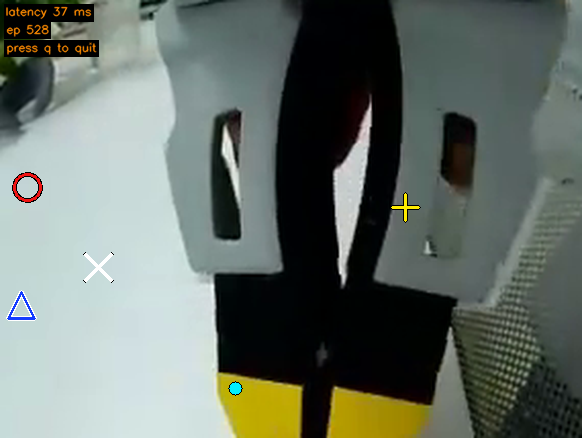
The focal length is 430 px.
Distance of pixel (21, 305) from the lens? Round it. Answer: Approx. 22 centimetres.
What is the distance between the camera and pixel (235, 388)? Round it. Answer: Approx. 10 centimetres.
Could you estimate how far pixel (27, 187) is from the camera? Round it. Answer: Approx. 35 centimetres.
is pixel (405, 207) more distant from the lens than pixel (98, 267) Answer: No.
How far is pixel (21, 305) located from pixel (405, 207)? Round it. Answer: Approx. 23 centimetres.
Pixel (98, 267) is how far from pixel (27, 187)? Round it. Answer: Approx. 18 centimetres.
